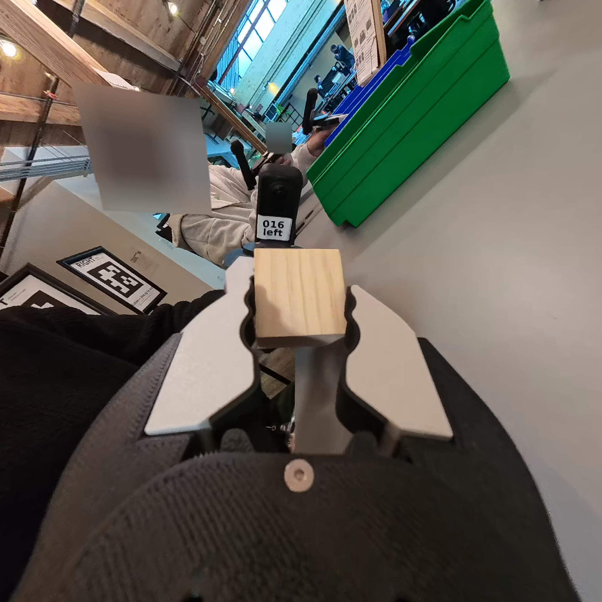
**The spot at (509, 413) is how far from the camera?**
0.131 metres.

**I want to know how far the spot at (584, 224) is from the camera.**
0.156 metres.

**Is it the spot at (24, 447) or the spot at (544, 405) that's farther from the camera?**
The spot at (24, 447).

**Would you say the spot at (324, 66) sits under 3.1 metres away from the camera? Return a boolean.**
False

**From the camera, how far is the spot at (174, 489)?**
0.048 metres.

**Is the spot at (393, 126) nearer than 0.8 metres to the camera or not? Return a boolean.**
True

